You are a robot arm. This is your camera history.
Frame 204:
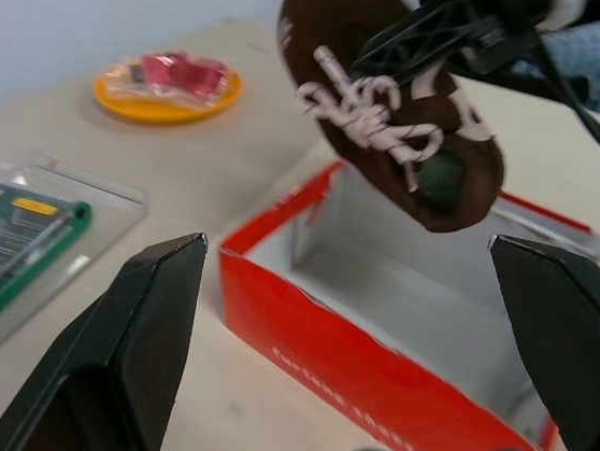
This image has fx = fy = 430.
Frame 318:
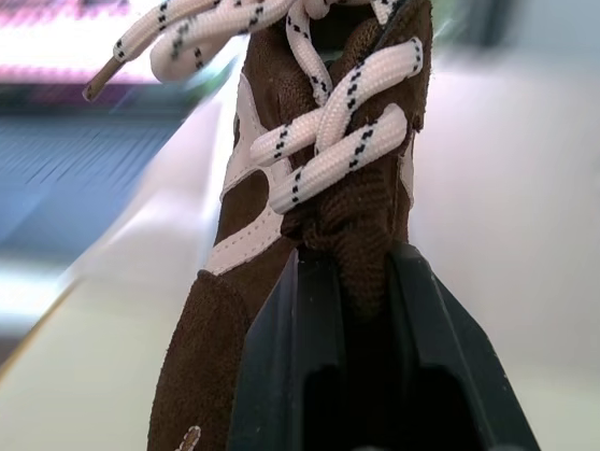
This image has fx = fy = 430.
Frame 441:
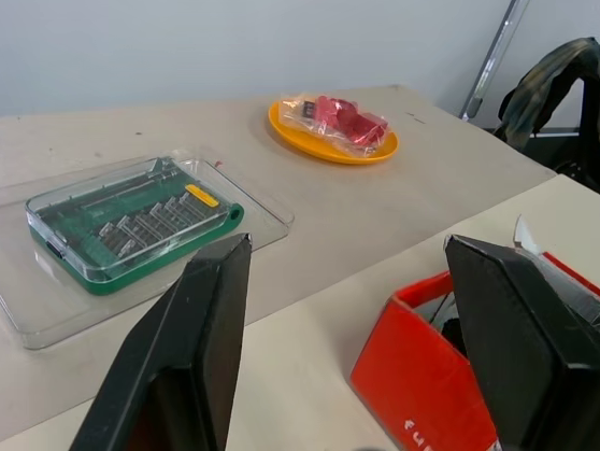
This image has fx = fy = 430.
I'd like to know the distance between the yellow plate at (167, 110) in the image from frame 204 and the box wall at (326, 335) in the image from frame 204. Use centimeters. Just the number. 38.8
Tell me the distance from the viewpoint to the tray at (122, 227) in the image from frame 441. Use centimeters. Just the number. 33.3
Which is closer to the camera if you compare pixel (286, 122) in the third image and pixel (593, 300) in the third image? pixel (593, 300) in the third image
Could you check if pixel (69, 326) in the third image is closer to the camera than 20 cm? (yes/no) no
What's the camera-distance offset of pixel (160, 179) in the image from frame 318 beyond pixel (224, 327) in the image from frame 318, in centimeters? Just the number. 23.5
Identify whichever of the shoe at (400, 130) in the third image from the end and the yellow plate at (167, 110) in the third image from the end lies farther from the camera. yellow plate
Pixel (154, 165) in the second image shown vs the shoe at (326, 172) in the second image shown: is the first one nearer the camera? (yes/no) no
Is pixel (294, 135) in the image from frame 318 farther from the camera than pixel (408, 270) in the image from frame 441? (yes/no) no
